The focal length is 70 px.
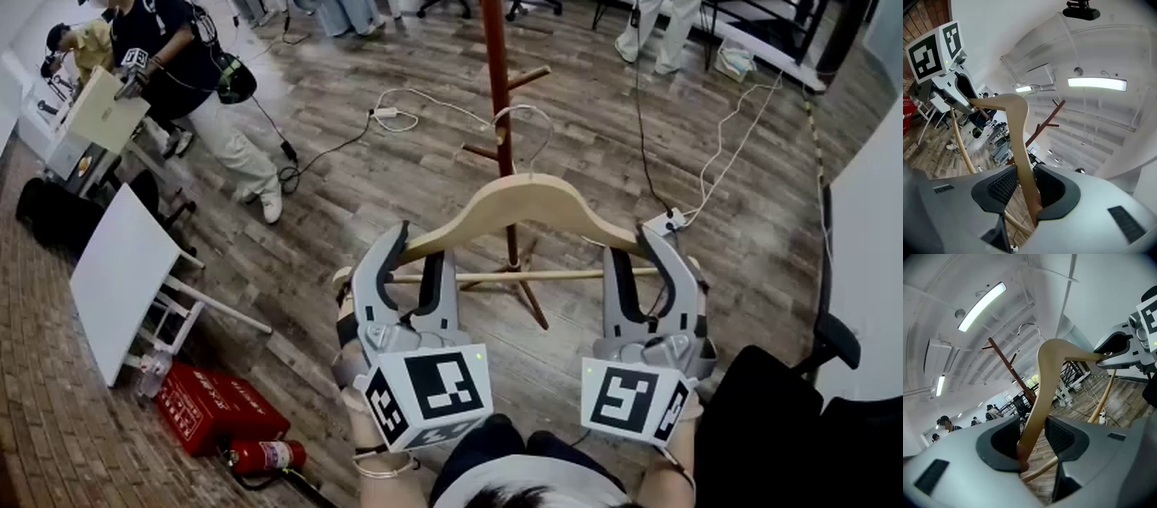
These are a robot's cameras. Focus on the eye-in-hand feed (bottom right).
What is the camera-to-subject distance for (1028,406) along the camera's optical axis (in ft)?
9.914

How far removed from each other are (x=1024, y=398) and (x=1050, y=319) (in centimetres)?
337.6

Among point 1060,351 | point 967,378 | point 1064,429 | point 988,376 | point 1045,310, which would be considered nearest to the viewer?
point 1064,429

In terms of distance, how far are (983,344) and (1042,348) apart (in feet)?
10.333

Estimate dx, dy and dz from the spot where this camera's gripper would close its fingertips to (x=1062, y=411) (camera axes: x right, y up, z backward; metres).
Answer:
(0.949, -0.840, -1.882)

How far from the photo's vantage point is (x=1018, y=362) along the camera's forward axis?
16.990ft

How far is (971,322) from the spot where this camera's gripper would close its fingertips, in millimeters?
1891

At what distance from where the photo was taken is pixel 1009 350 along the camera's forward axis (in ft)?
13.340

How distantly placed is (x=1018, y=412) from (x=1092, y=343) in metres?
3.398

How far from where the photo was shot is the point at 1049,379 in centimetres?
10.3

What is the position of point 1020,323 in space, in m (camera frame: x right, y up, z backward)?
(-0.424, 2.647, -2.908)

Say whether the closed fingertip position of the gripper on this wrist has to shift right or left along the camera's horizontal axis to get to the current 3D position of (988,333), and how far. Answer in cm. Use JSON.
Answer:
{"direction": "left", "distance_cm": 143.4}

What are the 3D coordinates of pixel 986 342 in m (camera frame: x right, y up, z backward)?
(-1.626, 1.438, -2.357)

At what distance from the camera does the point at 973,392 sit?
402.8 cm

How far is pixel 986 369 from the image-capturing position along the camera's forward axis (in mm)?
3905

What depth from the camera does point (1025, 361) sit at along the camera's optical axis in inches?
203.70

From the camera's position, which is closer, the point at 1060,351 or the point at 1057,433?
the point at 1057,433

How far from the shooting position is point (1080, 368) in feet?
8.934

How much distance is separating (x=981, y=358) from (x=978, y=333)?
1502 millimetres

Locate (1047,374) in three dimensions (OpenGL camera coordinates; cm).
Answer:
(2.5, 0.9, -10.4)

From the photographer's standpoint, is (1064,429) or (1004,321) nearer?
(1064,429)

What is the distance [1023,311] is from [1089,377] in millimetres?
3545

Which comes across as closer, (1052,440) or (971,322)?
(1052,440)

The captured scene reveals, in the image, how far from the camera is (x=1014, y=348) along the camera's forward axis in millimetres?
4176

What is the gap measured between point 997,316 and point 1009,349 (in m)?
2.298

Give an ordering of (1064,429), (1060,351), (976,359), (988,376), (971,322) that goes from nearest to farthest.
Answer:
(1064,429)
(1060,351)
(971,322)
(976,359)
(988,376)

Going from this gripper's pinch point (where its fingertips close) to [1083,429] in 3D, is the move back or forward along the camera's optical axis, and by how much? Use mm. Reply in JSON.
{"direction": "back", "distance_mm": 60}
